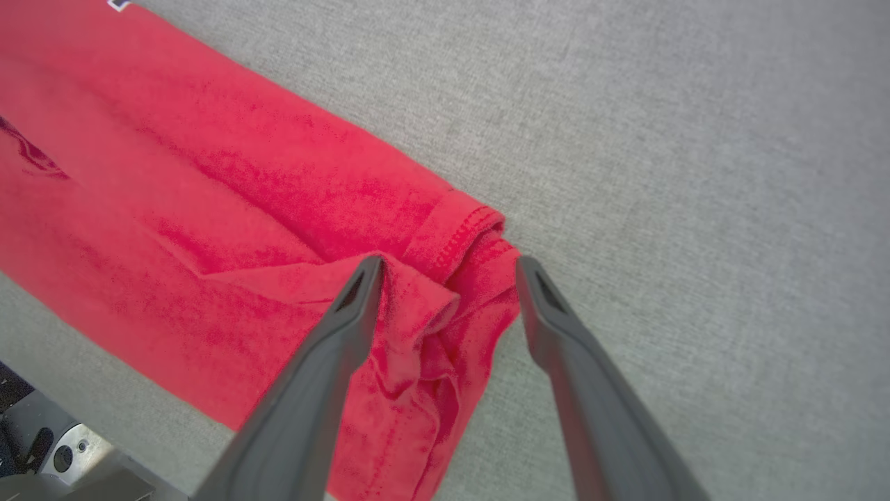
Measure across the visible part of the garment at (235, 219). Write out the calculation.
Real size ≈ 14.0 cm
Edges: (141, 372), (308, 102)
Apparent size = √((308 − 141)² + (372 − 102)²) = 317 px
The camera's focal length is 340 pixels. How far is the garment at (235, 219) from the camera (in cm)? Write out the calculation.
Depth = focal length × real size / apparent size = 340 × 14.0 / 317 = 15.0 cm
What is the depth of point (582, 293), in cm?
14.0
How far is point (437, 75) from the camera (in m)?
0.156
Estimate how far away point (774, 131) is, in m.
0.152
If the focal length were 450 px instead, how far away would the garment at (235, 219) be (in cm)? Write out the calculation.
Depth = focal length × real size / apparent size = 450 × 14.0 / 317 = 19.9 cm
